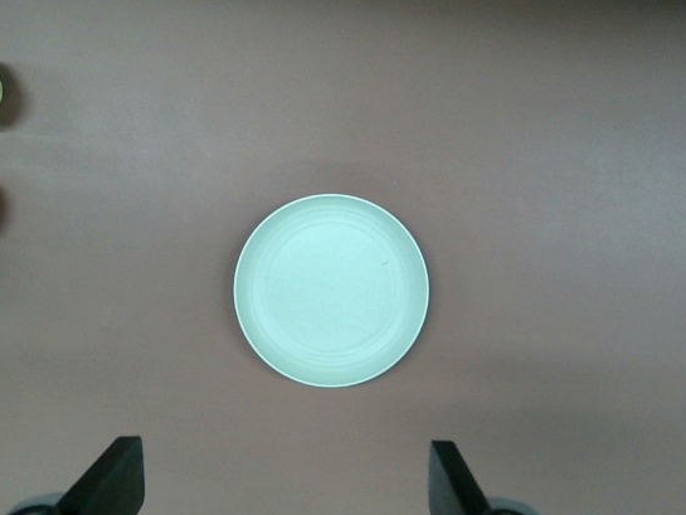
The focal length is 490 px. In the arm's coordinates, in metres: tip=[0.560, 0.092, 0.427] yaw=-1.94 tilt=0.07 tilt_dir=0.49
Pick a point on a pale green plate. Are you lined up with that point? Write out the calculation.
Pale green plate: at (331, 290)
Spot straight below the gripper: (328, 296)
Gap right in the image ≈ 0.004 m
Gap up in the image ≈ 0.008 m
Image right, in the arm's axes = (cos(yaw), sin(yaw)) = (cos(-1.94), sin(-1.94)) = (-0.361, -0.933)
Image up, in the arm's axes = (-sin(yaw), cos(yaw)) = (0.933, -0.361)
Move = gap right × image right + gap up × image up = 0.004 × (-0.361, -0.933) + 0.008 × (0.933, -0.361) = (0.006, -0.007) m
New position = tip + move = (0.560, 0.092) + (0.006, -0.007) = (0.566, 0.085) m
Distance to move = √(0.006² + (-0.007)²) = 0.009 m
Lined up (within 0.02 m)? 0.009 < 0.02, so yes
